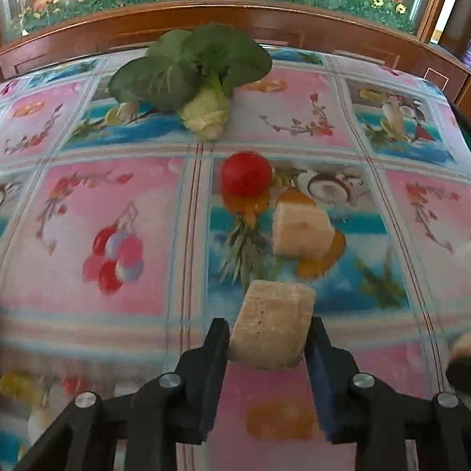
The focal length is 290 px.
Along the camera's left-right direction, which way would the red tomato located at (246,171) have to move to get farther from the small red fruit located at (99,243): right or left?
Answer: right
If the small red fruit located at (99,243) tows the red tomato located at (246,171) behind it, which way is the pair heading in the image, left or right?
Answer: left
